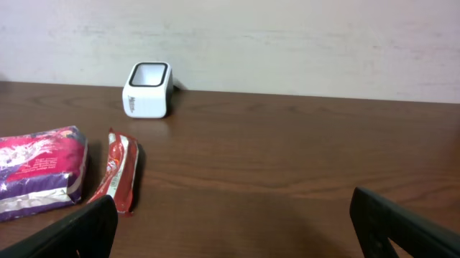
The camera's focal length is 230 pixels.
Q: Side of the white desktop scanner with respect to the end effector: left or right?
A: left
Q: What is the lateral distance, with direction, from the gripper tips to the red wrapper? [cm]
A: left: 13.7 centimetres
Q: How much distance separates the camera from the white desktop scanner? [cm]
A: approx. 46.3 centimetres
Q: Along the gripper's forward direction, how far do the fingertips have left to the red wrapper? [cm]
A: approx. 15.4 centimetres
